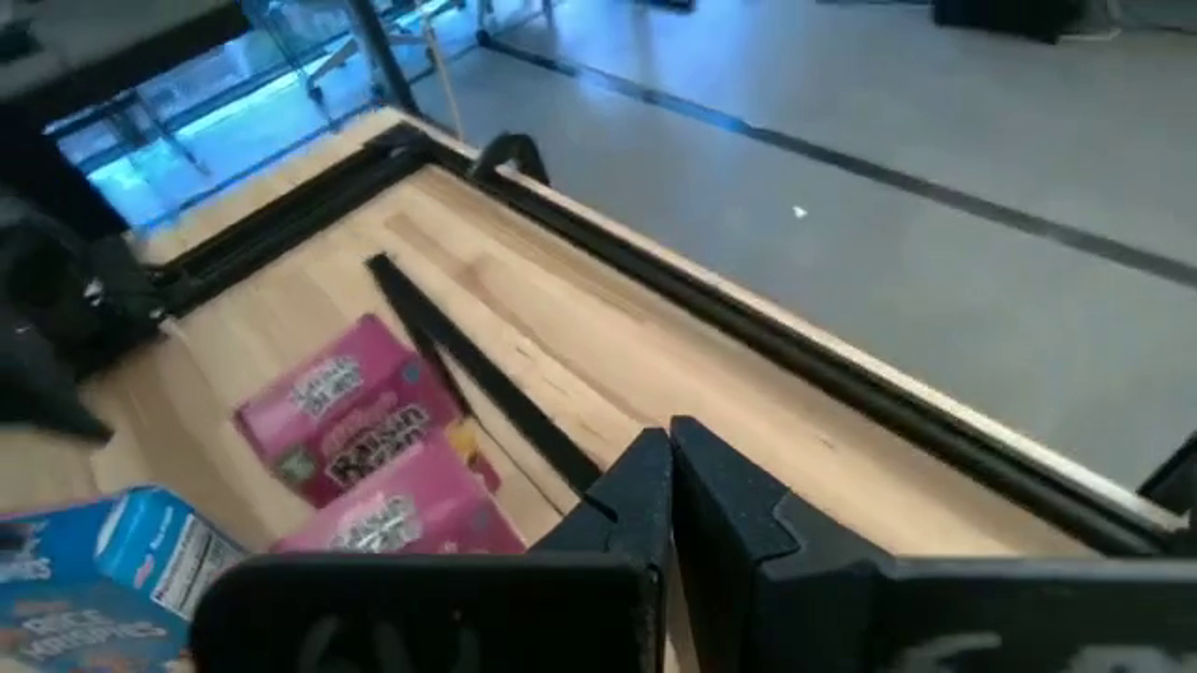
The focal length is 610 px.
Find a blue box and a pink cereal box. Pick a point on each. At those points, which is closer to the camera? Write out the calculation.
Blue box: pixel (109, 571), depth ~ 21.5 cm
Pink cereal box: pixel (356, 404), depth ~ 24.8 cm
Compare the depths: 21.5 < 24.8
Closer to the camera: blue box
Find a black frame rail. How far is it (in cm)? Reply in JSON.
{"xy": [1115, 529], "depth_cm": 30.4}
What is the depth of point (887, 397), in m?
0.378
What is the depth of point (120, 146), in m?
2.929
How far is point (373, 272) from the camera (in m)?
0.280
